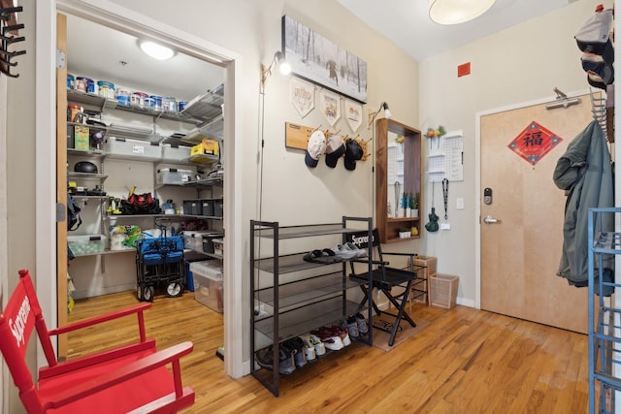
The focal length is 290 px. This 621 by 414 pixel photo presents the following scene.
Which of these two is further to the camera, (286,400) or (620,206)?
(286,400)

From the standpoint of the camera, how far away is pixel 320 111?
2.49 metres

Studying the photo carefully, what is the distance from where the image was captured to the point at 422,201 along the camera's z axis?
142 inches

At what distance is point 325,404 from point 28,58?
7.39 feet

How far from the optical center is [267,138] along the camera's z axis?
6.89 ft

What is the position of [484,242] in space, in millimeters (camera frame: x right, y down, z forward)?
(1909, 394, 3160)

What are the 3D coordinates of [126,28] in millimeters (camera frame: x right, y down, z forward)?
(-974, -945, 1526)

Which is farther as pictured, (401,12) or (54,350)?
(401,12)

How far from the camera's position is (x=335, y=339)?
2119 mm

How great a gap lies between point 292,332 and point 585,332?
2637 millimetres

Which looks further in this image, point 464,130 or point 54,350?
point 464,130

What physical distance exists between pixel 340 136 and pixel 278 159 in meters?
0.71

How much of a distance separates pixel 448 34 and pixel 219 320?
12.7 ft

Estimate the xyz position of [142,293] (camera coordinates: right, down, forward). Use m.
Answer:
(-2.04, 1.05, 3.49)

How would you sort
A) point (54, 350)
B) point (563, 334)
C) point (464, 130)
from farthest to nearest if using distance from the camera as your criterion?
point (464, 130), point (563, 334), point (54, 350)

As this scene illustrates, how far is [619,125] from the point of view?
1131mm

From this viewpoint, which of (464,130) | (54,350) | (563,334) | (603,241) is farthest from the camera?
(464,130)

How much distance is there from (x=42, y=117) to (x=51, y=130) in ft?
0.19

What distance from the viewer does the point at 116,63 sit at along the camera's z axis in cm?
328

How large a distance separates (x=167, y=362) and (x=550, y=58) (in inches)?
150

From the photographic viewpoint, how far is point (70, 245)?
3301 mm

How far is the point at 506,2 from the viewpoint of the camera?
8.51 ft

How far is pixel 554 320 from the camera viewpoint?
8.91ft
